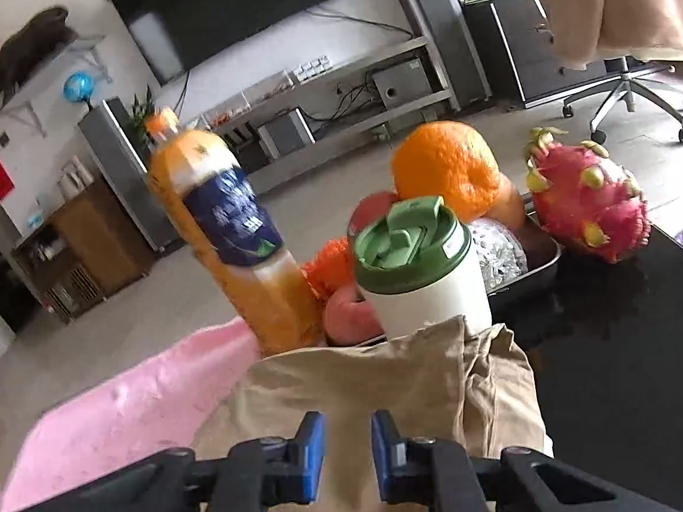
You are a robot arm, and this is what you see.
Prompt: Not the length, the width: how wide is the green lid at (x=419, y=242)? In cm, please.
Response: 7.8

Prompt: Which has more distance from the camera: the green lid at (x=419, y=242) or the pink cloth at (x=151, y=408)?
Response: pink cloth

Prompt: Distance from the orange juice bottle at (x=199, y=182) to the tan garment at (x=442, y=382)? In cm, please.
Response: 28.9

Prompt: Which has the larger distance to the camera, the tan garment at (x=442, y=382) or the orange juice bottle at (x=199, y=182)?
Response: orange juice bottle

